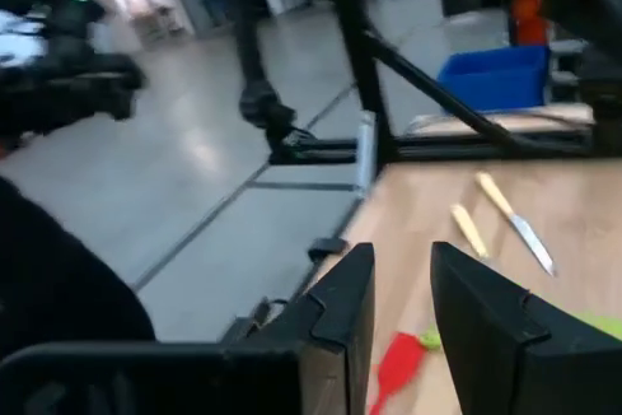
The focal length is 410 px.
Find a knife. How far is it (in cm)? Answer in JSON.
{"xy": [490, 187], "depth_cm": 61.4}
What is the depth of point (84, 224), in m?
2.915
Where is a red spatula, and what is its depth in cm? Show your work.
Position in the image: (405, 353)
Opposite edges: (379, 367), (406, 383)
Size in pixels = √((406 − 379)² + (383 − 367)²) = 31 px
Physical size ≈ 3.2 cm
Distance from the camera = focal length × physical size ÷ size in pixels = 410 × 3.2 ÷ 31 = 42.3 cm
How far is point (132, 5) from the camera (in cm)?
482.3
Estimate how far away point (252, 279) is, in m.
1.970
